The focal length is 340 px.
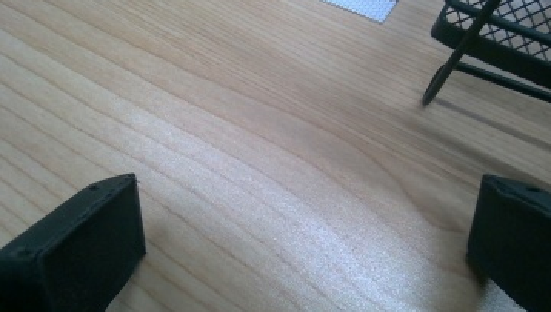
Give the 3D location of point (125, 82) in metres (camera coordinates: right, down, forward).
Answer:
(-0.056, -0.028, 0.126)

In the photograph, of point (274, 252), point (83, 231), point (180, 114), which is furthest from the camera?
point (180, 114)

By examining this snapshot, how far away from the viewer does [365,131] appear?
0.116m

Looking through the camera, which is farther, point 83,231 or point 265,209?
point 265,209

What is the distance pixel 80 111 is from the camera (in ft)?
0.394

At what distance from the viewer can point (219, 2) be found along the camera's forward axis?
14.6cm

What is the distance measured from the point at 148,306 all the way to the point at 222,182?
42 millimetres

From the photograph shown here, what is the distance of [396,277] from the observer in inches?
3.69

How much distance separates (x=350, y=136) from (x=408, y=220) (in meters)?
0.033

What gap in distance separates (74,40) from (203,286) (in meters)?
0.112

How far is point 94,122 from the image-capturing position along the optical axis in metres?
0.118

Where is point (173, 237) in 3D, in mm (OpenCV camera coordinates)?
(-31, 25, 100)

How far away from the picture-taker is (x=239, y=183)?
107 mm

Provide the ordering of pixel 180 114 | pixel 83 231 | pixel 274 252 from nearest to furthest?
pixel 83 231
pixel 274 252
pixel 180 114

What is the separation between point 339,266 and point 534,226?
4.8 centimetres

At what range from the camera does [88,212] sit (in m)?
0.065

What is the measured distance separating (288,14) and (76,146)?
97 millimetres

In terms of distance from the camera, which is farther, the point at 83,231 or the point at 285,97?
the point at 285,97

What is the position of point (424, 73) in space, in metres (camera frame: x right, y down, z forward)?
(0.056, -0.031, 0.128)

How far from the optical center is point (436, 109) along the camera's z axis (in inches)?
4.72

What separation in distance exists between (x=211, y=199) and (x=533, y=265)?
0.270 ft

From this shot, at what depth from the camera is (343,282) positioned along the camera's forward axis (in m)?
0.093
